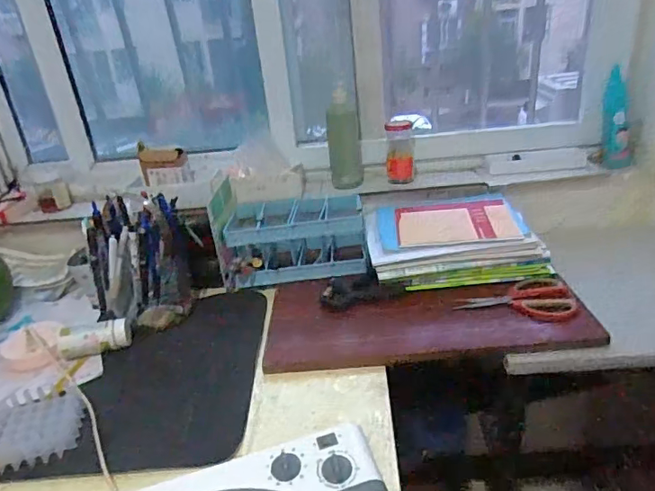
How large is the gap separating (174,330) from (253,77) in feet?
2.350

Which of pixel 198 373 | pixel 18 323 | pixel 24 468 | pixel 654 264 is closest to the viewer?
pixel 24 468

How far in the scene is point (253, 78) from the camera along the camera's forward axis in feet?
4.260

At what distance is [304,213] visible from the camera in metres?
0.974

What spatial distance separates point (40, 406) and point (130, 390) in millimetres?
119

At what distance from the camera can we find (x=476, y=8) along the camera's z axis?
1.303 metres

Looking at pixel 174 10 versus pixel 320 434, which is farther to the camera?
pixel 174 10

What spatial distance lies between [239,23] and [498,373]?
1.020m

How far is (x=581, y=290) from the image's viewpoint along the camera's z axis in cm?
114.1

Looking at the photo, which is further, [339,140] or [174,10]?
[174,10]

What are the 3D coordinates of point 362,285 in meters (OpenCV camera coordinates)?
(0.062, 0.072, 0.900)

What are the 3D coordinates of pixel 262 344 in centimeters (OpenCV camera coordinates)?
(-10.6, 16.1, 81.3)

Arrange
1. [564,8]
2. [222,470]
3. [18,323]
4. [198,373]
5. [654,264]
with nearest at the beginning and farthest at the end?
[222,470] → [198,373] → [18,323] → [654,264] → [564,8]

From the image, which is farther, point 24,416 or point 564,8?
point 564,8

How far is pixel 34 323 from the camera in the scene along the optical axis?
0.943m

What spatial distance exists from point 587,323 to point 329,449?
457 mm

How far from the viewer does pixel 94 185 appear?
1.209 m

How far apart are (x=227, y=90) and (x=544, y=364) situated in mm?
1010

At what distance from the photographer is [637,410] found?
3.270 ft

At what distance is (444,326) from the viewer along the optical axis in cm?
80.9

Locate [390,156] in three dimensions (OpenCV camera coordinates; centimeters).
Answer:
(14.1, -19.7, 111.5)

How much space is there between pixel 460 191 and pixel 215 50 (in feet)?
2.360

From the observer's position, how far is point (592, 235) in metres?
1.107
